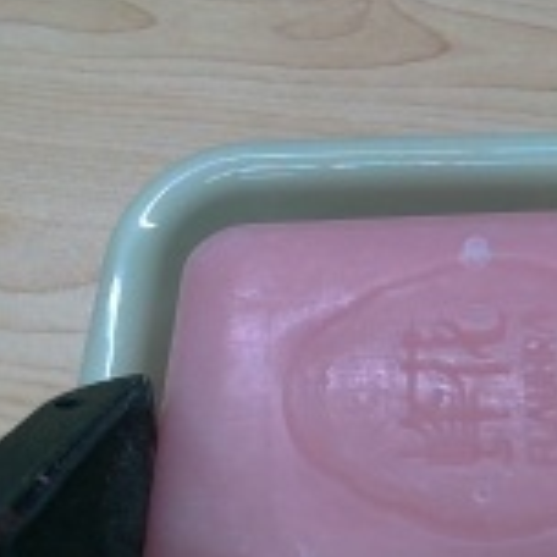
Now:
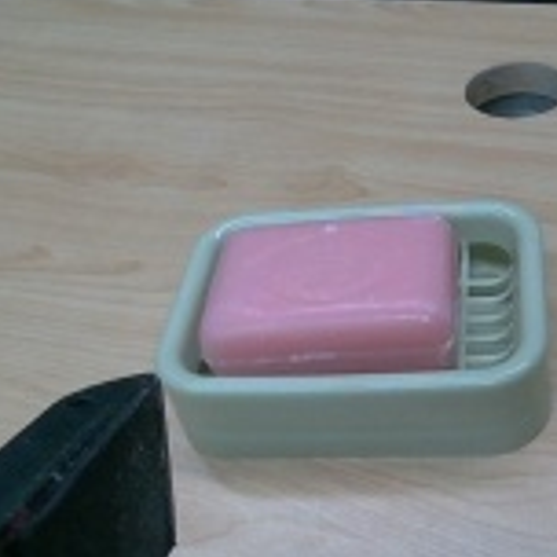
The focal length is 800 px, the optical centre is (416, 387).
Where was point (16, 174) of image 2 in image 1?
out of view
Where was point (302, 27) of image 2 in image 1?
out of view
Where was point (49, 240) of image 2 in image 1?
out of view
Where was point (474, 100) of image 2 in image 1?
out of view
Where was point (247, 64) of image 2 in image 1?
out of view
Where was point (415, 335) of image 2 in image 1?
out of view
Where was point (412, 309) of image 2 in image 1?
out of view
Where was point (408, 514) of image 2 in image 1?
out of view
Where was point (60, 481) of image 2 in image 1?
on the gripper
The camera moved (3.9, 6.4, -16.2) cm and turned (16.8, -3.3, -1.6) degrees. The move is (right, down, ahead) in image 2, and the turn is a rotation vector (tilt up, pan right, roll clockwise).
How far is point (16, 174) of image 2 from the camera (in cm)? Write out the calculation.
Match in image 1: out of view, so can't triangulate
Estimated depth ~ 38.8 cm
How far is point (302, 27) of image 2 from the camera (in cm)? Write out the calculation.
Match in image 1: out of view, so can't triangulate
Estimated depth ~ 45.1 cm
